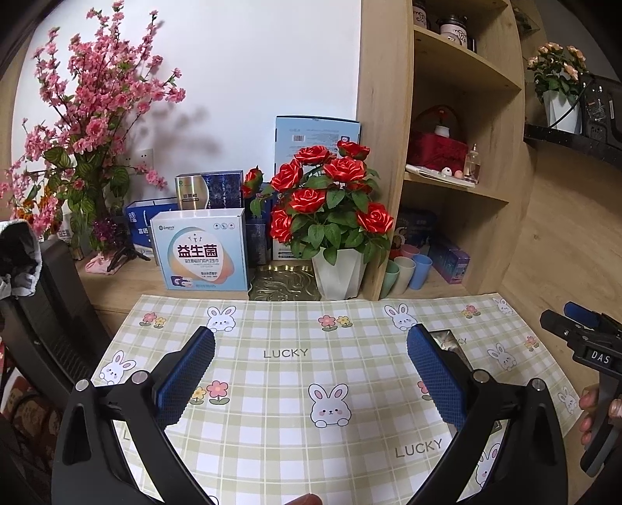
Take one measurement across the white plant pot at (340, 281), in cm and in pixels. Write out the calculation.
Actual size ≈ 13.0 cm
Edges: (314, 273), (362, 275)
Apparent size = √((362 - 314)² + (275 - 273)²) = 48 px
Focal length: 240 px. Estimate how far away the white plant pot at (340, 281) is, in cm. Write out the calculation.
Distance = focal length × actual size / apparent size = 240 × 13.0 / 48 = 65.0 cm
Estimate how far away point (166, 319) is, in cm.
51.5
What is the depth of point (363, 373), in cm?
43.4
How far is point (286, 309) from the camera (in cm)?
60.3
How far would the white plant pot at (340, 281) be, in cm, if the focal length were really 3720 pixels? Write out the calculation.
Distance = focal length × actual size / apparent size = 3720 × 13.0 / 48 = 1007.5 cm
